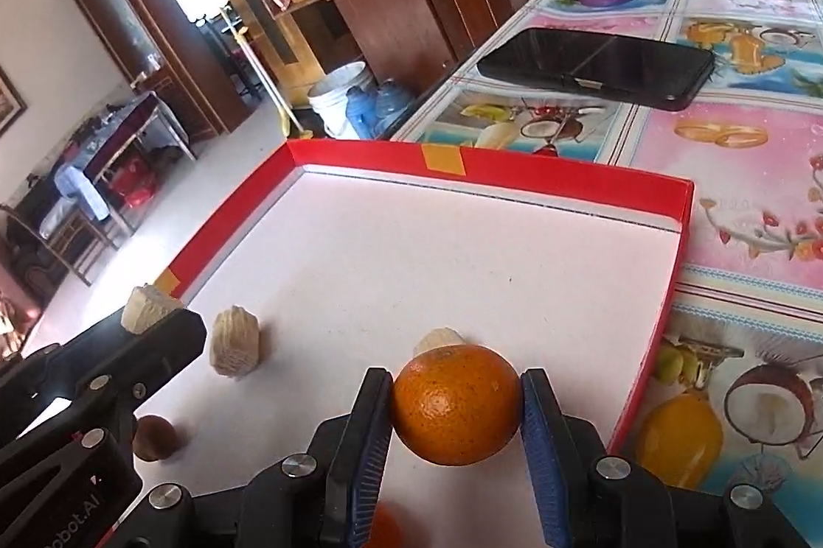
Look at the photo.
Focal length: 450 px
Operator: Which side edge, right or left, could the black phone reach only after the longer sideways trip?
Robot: left
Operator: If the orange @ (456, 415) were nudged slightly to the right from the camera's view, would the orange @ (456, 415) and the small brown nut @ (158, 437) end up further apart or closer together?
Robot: further apart
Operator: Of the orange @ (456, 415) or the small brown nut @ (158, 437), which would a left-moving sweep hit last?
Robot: the small brown nut
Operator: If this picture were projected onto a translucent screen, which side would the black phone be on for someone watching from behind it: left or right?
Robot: left
